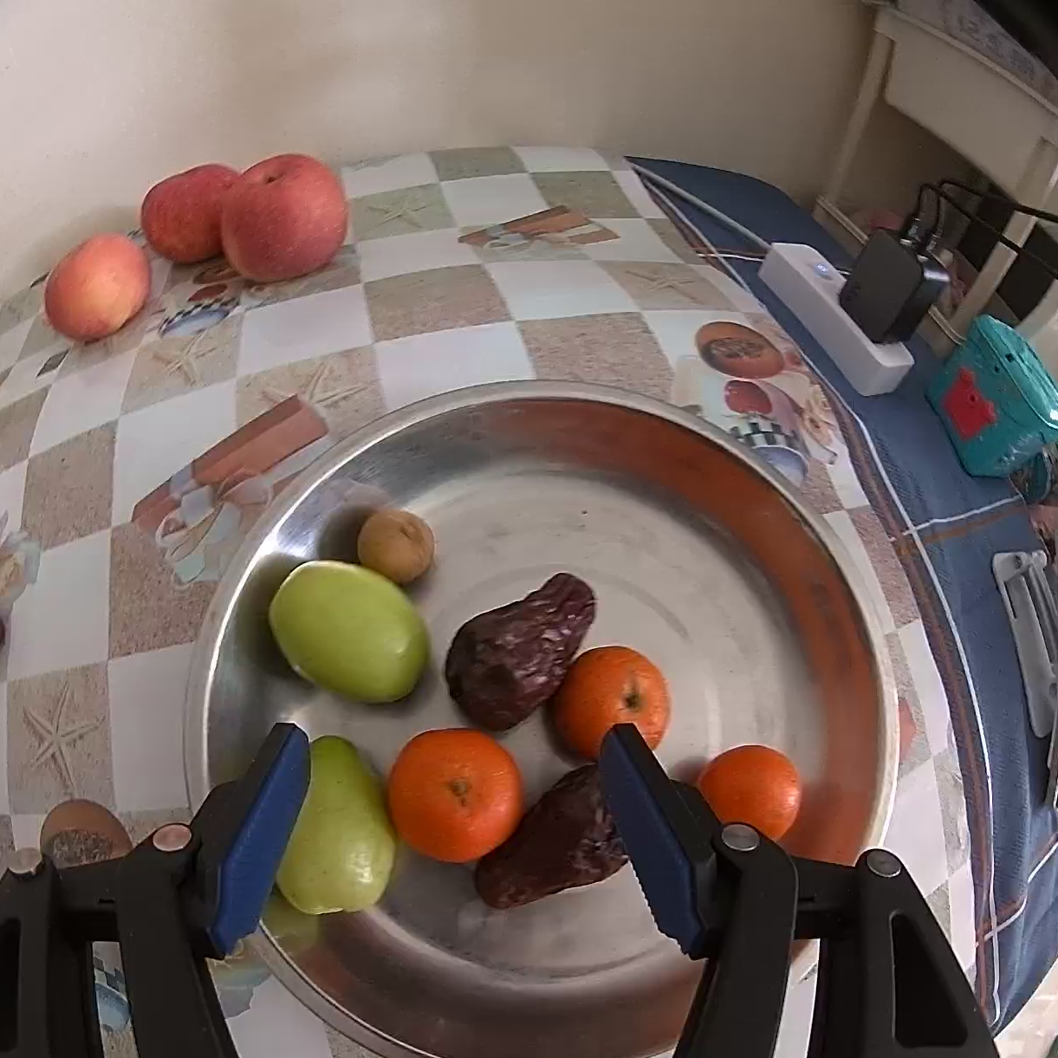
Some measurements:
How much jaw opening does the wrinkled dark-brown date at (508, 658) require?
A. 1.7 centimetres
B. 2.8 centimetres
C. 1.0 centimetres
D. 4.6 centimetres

B

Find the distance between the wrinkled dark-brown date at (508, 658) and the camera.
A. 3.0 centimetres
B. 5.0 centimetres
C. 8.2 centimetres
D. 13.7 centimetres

D

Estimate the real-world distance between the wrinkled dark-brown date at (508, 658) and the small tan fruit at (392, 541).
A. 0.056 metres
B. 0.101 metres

A

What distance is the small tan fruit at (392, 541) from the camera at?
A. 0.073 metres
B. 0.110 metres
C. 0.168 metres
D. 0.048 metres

C

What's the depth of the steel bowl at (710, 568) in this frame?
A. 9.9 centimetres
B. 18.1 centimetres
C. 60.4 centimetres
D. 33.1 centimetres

B

